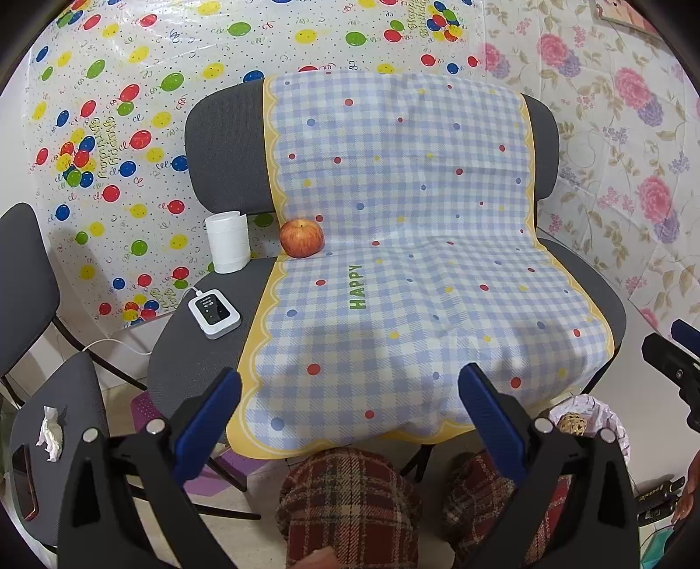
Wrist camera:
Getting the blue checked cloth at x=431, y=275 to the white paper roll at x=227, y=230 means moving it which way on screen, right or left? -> left
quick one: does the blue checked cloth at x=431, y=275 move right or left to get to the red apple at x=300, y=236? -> left
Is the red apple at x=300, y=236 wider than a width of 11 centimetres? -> no
